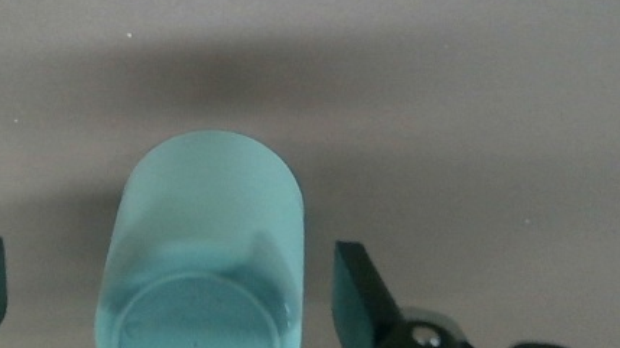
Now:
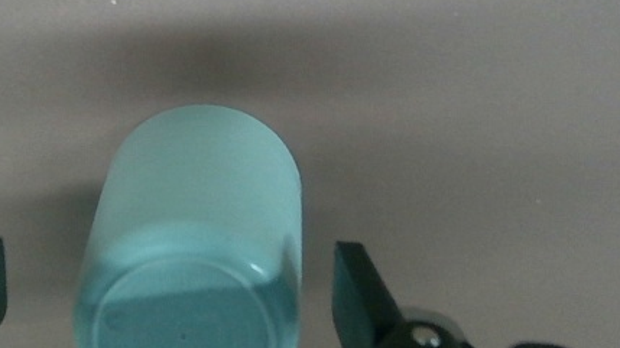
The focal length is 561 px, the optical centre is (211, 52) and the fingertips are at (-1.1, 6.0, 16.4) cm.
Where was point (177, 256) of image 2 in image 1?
[189, 272]
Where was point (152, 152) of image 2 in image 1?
[166, 174]
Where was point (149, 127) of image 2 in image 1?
[162, 150]
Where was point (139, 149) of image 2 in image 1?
[154, 171]
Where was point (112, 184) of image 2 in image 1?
[128, 203]
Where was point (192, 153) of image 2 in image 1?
[204, 176]
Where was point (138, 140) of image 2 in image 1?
[152, 163]
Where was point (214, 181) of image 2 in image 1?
[224, 202]
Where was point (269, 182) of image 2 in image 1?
[273, 203]
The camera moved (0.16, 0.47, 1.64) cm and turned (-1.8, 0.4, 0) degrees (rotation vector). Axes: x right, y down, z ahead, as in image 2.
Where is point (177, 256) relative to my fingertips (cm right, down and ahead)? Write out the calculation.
Match in image 1: (189, 272)
Lens distortion: small
With the camera's turn undone = (189, 272) rotated by (1.8, -0.4, 0) degrees = (185, 252)
Shift in x = 185 - 177 = 8 px, too small to triangulate
Estimated depth: about 12.4 cm
Right of the camera = (x - centre x) * depth / focal length = (177 - 211) * 12.4 / 561 = -0.8 cm
Down from the camera = (y - centre y) * depth / focal length = (256 - 52) * 12.4 / 561 = 4.5 cm
Offset = (right, down, depth) - fingertips = (-0.8, 4.5, 12.4) - (-1.1, 6.0, 16.4) = (0.3, -1.5, -4.0) cm
Between the fingers? no
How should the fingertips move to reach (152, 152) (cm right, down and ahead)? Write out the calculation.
Match in image 1: (166, 174)
Lens distortion: small
With the camera's turn undone = (166, 174) rotated by (1.8, -0.4, 0) degrees = (162, 156)
Shift in x = 162 - 152 = 10 px
Pixels from centre = 162 - 211 = -49 px
Depth = (focal length * move right - pixels from centre * move ahead) / shift = (561 * 0.16 - (-49) * 1.64) / 10 = (89.76 - (-80.36)) / 10 = 170.12 / 10 = 17.0 cm
Right of the camera = (x - centre x) * depth / focal length = (152 - 211) * 17.0 / 561 = -1.8 cm
Down from the camera = (y - centre y) * depth / focal length = (152 - 52) * 17.0 / 561 = 3.0 cm
Offset = (right, down, depth) - fingertips = (-1.8, 3.0, 17.0) - (-1.1, 6.0, 16.4) = (-0.7, -3.0, 0.6) cm
Between the fingers? no
